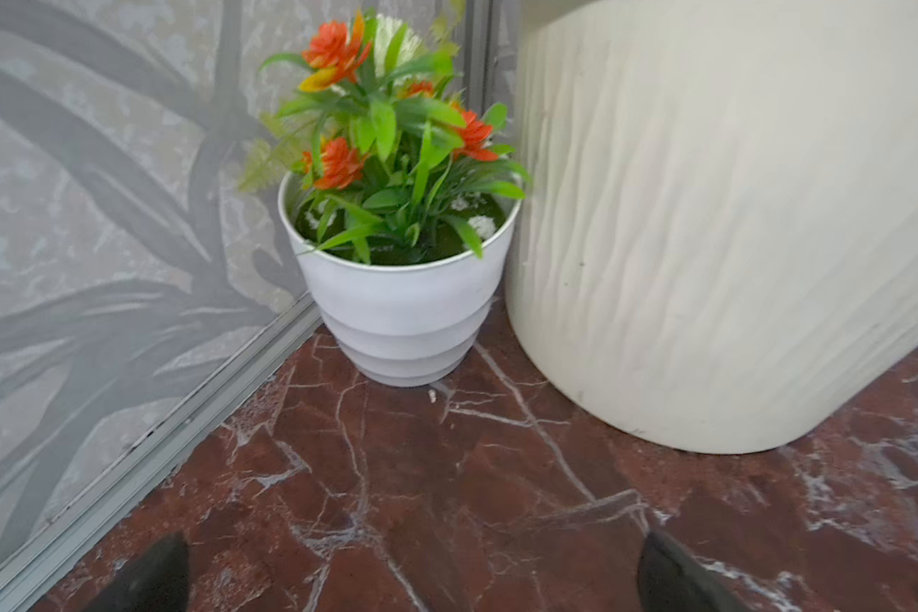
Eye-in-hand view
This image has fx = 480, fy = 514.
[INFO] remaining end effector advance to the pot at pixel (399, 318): 6 inches.
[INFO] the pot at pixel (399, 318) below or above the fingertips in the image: Above.
